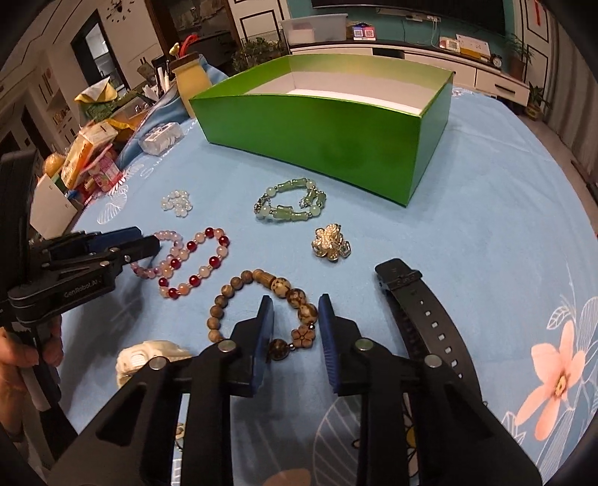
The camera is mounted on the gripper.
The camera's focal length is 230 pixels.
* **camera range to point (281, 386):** 10.6 cm.
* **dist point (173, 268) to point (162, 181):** 15.5 cm.
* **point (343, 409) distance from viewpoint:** 9.3 cm.
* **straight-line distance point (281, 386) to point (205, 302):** 7.6 cm.
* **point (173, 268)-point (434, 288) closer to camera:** Point (434, 288).
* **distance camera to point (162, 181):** 25.6 cm.
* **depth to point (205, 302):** 14.4 cm.
